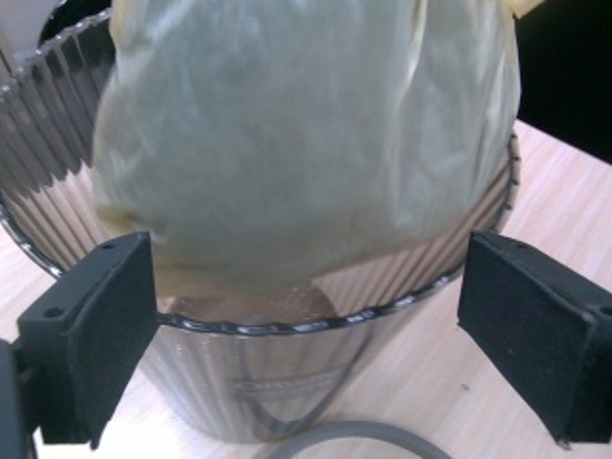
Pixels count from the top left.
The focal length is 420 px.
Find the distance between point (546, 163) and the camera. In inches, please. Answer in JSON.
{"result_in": 22.1}

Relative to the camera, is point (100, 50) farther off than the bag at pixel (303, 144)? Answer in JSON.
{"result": true}

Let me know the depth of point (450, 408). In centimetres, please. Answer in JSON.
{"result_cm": 35.5}

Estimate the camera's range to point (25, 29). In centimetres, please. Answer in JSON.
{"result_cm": 124.6}

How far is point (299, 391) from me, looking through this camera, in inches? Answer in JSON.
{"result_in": 6.9}

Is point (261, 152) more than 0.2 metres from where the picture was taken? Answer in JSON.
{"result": false}

